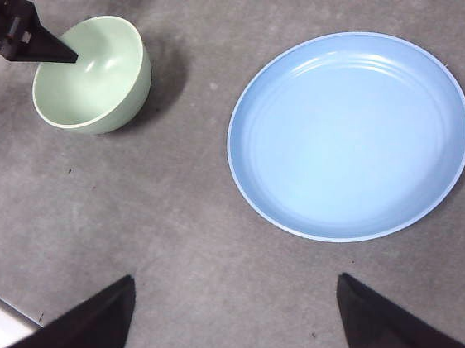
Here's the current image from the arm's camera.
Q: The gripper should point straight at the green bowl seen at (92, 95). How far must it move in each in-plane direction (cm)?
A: 16.5 cm left, 2.5 cm up.
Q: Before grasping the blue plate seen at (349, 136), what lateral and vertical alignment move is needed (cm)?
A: 10.3 cm right, 0.1 cm up.
